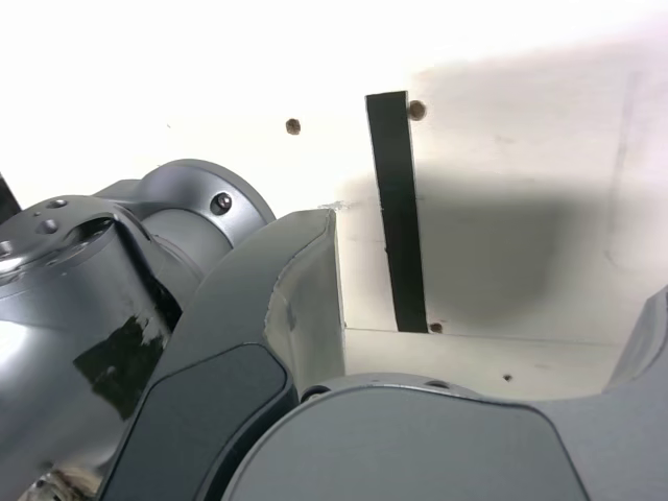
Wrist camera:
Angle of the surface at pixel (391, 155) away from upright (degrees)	90
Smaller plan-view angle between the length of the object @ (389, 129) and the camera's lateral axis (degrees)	79
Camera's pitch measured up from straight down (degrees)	35
